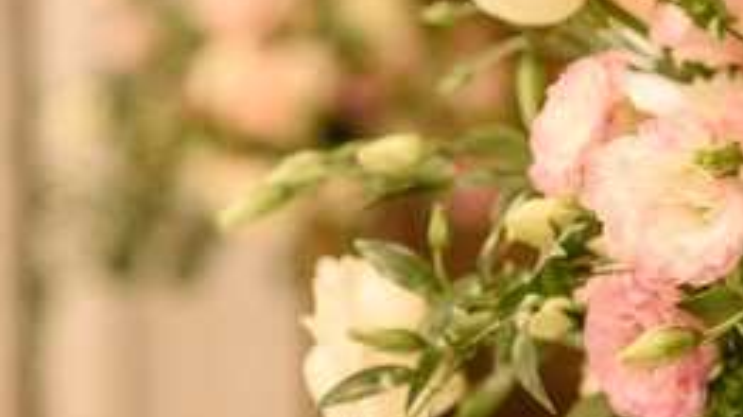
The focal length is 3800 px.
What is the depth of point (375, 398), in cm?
143.4
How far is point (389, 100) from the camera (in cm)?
339.2
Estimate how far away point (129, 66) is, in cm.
353.6
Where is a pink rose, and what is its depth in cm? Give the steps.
Position in the image: (673, 202)
Opposite edges: (611, 143), (735, 265)
Apparent size = √((735 - 611)² + (265 - 143)²) = 174 px
True size ≈ 6.0 cm
Distance = focal length · true size / apparent size = 3800 · 6.0 / 174 = 131.0 cm
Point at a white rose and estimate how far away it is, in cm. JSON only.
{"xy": [347, 356], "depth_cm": 142.9}
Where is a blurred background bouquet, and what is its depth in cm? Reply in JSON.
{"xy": [259, 72], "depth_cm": 331.2}
